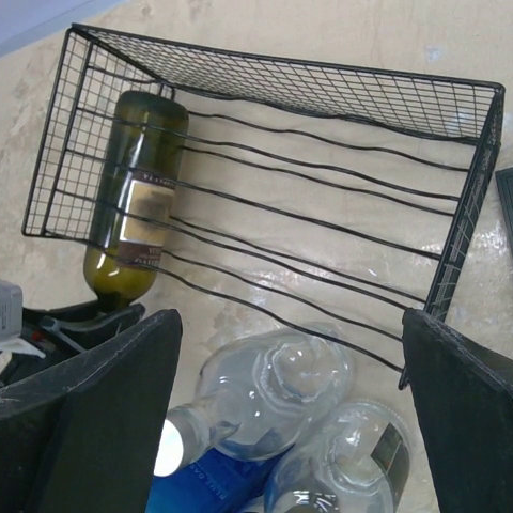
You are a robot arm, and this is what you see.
remaining fingertip advance to the bottle seen at (x=143, y=150)? Tell me briefly. -> 30.8 cm along the approach axis.
remaining fingertip advance to the rack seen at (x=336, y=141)? Tell me briefly. -> 32.8 cm along the approach axis.
For alignment with the bottle seen at (x=143, y=150), is a rightward move of the end effector required? -> No
To center the gripper on the rack, go left or right? Tell me briefly. -> Right.
